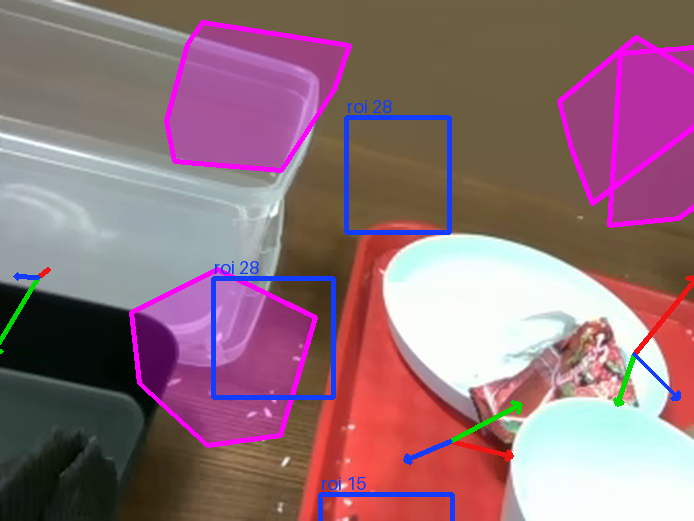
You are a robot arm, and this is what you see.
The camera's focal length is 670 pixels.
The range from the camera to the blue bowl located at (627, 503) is 0.304 m.
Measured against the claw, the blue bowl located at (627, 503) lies right.
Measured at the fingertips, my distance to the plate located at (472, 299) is 0.340 m.
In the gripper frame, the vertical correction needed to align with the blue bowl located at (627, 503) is 0.175 m down.
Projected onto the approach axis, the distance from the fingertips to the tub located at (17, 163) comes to 0.184 m.
